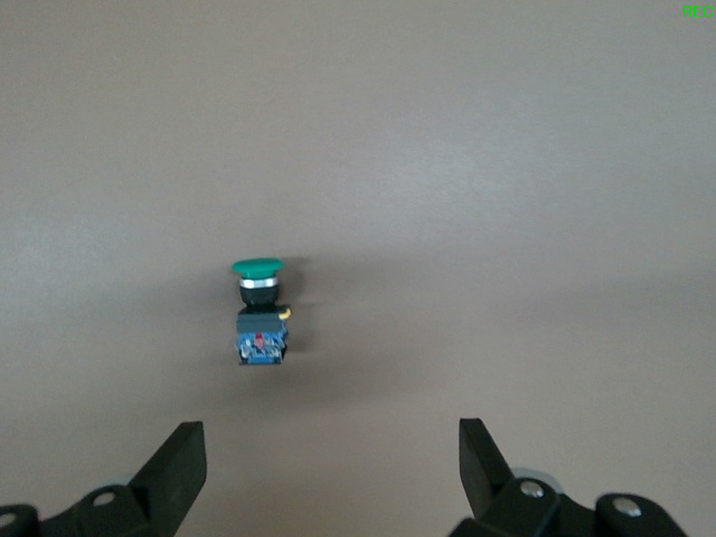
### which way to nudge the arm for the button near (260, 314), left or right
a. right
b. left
b

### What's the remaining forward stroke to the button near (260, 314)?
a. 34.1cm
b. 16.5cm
b

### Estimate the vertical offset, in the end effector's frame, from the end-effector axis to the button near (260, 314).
0.7cm up

